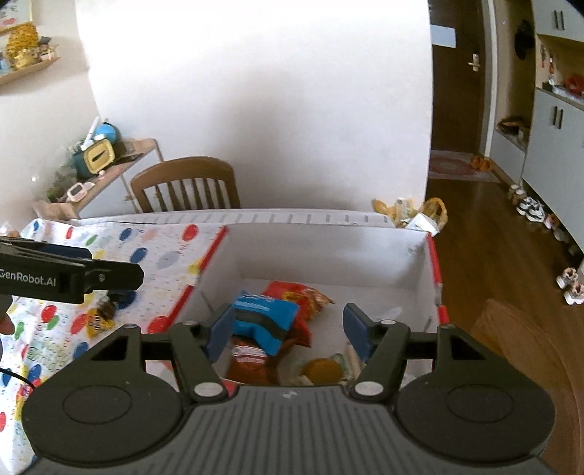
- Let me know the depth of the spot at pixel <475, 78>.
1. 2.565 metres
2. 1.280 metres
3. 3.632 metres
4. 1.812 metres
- 4
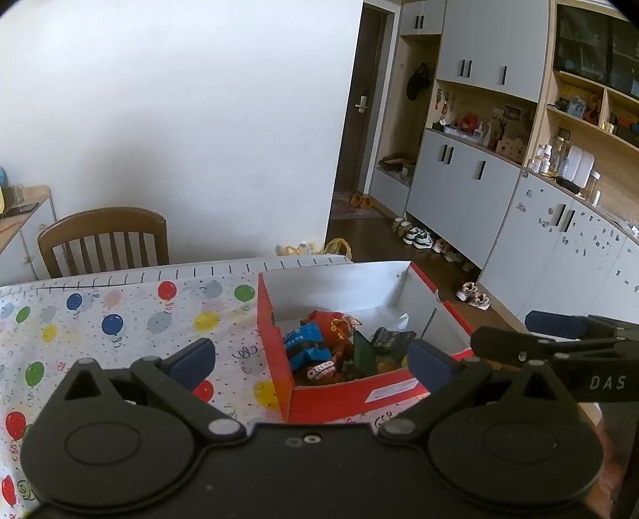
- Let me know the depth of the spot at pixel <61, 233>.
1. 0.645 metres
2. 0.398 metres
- 1
